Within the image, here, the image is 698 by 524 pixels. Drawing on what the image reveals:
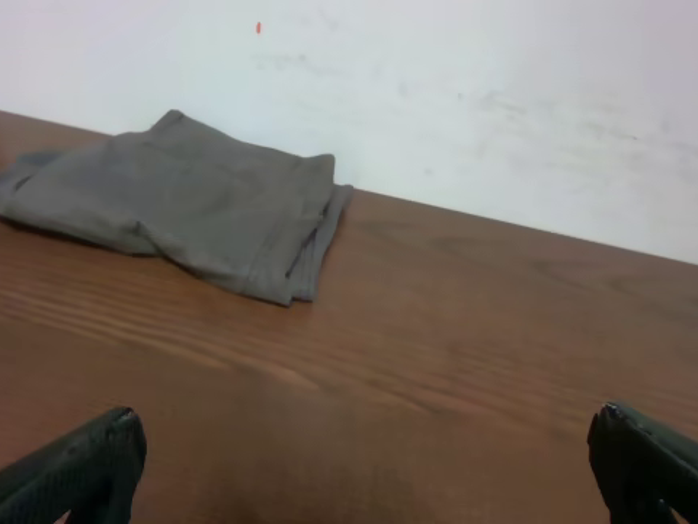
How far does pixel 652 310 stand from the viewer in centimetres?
48.5

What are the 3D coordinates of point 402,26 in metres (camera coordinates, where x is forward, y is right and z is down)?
(0.496, 0.056, -0.248)

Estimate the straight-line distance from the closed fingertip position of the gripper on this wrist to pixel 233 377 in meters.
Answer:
0.24

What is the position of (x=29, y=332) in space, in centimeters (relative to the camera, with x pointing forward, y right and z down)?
(31.5, -20.9, 4.6)

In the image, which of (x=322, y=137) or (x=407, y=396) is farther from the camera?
(x=322, y=137)

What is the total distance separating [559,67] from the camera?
498mm

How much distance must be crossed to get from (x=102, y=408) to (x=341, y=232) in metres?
0.28

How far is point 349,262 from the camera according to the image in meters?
0.46

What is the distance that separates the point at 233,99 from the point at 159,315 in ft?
1.00

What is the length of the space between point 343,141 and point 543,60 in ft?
0.78

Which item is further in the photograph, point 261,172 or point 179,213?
point 261,172

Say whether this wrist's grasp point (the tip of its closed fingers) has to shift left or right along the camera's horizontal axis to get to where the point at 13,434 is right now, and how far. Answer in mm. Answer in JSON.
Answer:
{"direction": "left", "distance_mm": 181}

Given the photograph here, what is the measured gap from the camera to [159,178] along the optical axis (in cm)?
44.4

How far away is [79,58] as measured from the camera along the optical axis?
550mm

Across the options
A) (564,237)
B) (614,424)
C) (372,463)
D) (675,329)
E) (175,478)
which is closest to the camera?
(614,424)

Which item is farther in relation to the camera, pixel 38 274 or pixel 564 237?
pixel 564 237

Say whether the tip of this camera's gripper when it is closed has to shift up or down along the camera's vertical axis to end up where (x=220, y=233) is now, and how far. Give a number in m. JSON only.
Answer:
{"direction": "up", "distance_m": 0.058}

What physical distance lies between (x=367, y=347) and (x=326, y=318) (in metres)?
0.04

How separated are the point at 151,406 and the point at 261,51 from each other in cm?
39.8

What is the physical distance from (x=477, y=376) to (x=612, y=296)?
239 millimetres

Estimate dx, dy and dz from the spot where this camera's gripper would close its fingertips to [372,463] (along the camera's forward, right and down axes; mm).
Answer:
(183, 11, 85)

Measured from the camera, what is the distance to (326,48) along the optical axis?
20.27 inches

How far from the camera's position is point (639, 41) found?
0.48m

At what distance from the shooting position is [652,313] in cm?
47.9

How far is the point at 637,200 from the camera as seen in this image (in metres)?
0.56

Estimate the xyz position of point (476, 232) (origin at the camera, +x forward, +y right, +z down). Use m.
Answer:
(0.560, 0.153, -0.036)

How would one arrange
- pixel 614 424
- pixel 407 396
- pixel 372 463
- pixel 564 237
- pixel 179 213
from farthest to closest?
pixel 564 237 > pixel 179 213 > pixel 407 396 > pixel 372 463 > pixel 614 424
